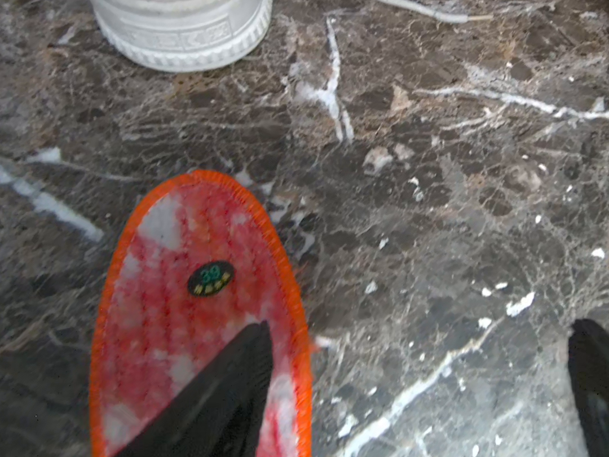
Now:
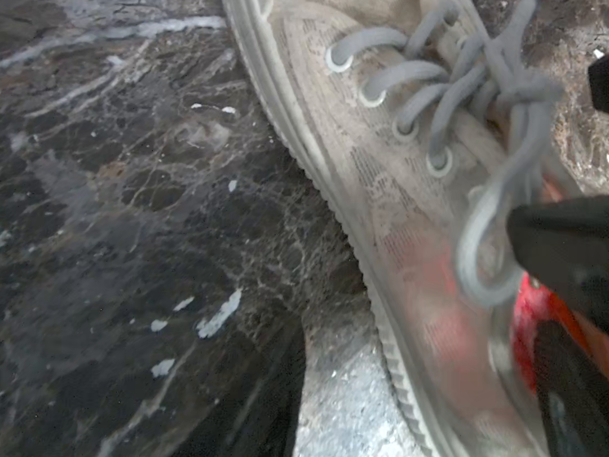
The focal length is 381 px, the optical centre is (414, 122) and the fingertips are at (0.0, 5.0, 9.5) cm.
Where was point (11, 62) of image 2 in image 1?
[439, 93]
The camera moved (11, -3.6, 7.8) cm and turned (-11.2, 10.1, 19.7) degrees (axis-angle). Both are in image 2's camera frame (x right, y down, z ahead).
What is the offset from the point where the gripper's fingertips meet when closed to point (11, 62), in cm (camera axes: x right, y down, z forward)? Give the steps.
Same point in image 1: (439, 93)
Lens distortion: small
Corrected for the turn = (439, 93) rotated by (11.2, -10.1, -19.7) degrees = (348, 21)
Disparity in x = 348 − 11 = 337 px
Pixels from centre = 348 − 414 = -66 px
Depth = (focal length × move right − pixels from centre × move ahead) ÷ disparity = (381 × 11 − (-66) × 7.8) ÷ 337 = (4191 − (-514.8)) ÷ 337 = 4705.8 ÷ 337 = 14.0 cm
Right of the camera ≈ -14.8 cm
Down from the camera ≈ -2.0 cm
From the fingertips = (right, down, depth) − fingertips = (-14.8, -2.0, 14.0) − (0.0, 5.0, 9.5) = (-14.8, -7.0, 4.5) cm
Between the fingers? no
